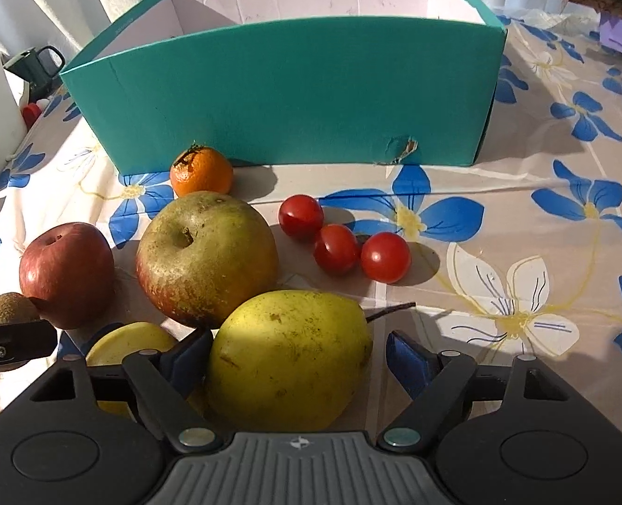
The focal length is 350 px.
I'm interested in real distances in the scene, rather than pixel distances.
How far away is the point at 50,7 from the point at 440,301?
0.626 meters

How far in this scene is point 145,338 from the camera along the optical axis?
0.443 ft

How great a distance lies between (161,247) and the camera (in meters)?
0.146

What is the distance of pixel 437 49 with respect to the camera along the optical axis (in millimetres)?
148

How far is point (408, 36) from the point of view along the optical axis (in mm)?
144

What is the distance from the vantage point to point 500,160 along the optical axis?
0.226 meters

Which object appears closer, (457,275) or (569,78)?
(457,275)

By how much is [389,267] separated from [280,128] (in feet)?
0.359

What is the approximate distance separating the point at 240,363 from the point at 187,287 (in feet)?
0.150

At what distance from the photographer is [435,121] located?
19.0 centimetres

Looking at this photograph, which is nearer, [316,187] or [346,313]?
[346,313]

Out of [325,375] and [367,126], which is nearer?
[325,375]

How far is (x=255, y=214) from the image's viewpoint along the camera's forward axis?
15.9 centimetres

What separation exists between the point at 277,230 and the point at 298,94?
8.2 centimetres

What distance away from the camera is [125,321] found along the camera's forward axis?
187 mm

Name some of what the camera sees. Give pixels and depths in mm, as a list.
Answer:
- pear (286, 352): 105 mm
- big apple (207, 259): 139 mm
- teal box (295, 92): 183 mm

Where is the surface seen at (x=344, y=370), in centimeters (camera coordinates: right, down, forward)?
(1.1, 3.9, 11.1)

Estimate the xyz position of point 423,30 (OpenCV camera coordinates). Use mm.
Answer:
(57, -109, 140)
